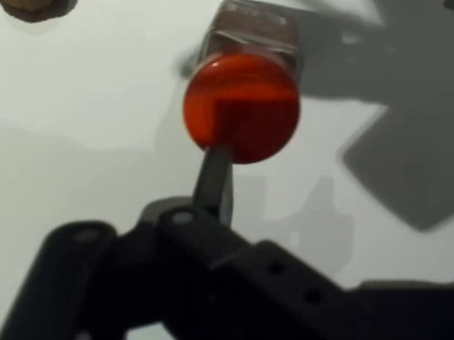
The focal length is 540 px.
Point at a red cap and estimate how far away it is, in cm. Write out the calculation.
Location: (240, 96)
Edge pixels: (189, 83), (295, 129)
Size in pixels = √((295 - 189)² + (129 - 83)²) = 116 px
True size ≈ 4.2 cm
Distance from the camera = focal length · true size / size in pixels = 540 · 4.2 / 116 = 19.6 cm
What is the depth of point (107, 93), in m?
0.31
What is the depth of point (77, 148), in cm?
32.1
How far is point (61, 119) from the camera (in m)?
0.31
